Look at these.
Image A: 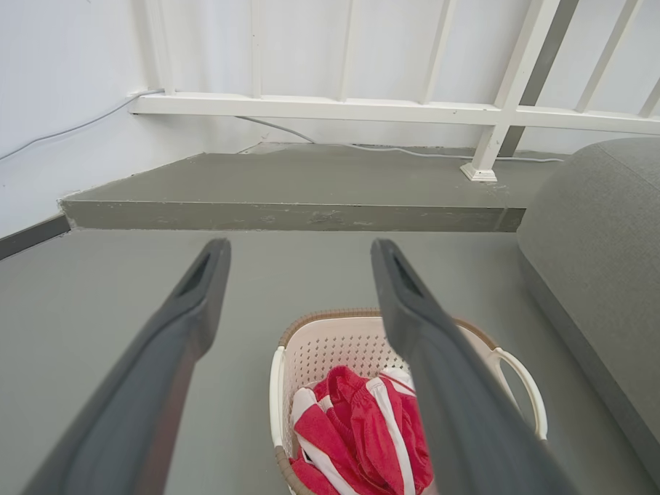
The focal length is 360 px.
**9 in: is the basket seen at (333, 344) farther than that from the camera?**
Yes

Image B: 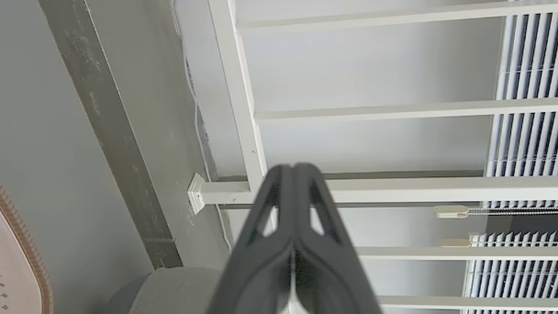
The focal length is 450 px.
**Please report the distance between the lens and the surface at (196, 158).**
~43.0 in

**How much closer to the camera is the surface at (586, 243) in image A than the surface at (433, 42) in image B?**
16.9 in

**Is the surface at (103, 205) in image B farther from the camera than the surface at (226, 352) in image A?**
Yes

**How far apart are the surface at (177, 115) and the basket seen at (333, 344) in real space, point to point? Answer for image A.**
~25.8 in

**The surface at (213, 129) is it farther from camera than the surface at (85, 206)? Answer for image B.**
Yes

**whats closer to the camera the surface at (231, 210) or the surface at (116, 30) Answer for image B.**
The surface at (116, 30)

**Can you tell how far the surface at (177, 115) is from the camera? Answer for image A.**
~31.7 in

